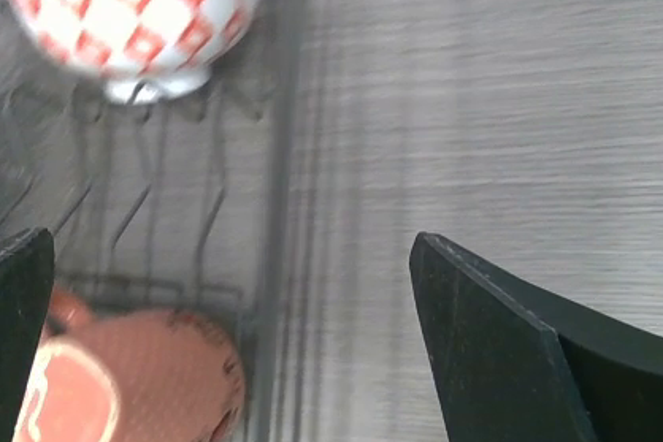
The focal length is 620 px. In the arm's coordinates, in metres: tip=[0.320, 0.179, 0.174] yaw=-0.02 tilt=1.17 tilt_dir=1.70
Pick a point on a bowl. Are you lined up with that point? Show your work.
Bowl: at (137, 21)
Where the gripper would land if lowered vertically: (347, 294)
Offset right in the image ≈ -0.054 m
Offset up in the image ≈ 0.093 m
Image right, in the arm's axes = (cos(yaw), sin(yaw)) = (cos(-0.02), sin(-0.02)) = (1.000, -0.020)
Image up, in the arm's axes = (-sin(yaw), cos(yaw)) = (0.020, 1.000)
Move = offset right × image right + offset up × image up = -0.054 × (1.000, -0.020) + 0.093 × (0.020, 1.000) = (-0.052, 0.094) m
Goal = tip + move = (0.320, 0.179) + (-0.052, 0.094) = (0.268, 0.273) m
Length of the move = √((-0.052)² + 0.094²) = 0.107 m
Lined up (within 0.02 m)? 0.107 ≥ 0.02, so no
